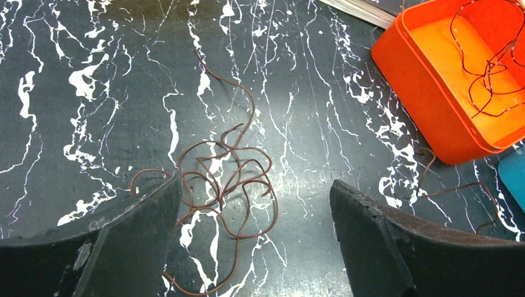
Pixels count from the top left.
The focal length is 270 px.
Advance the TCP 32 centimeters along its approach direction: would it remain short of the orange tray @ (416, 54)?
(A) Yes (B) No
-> (B)
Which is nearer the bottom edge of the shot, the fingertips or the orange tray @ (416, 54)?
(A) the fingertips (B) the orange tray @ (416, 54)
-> (A)
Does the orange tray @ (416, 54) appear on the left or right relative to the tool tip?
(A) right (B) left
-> (A)
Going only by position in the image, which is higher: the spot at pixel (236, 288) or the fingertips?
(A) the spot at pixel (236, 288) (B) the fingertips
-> (B)
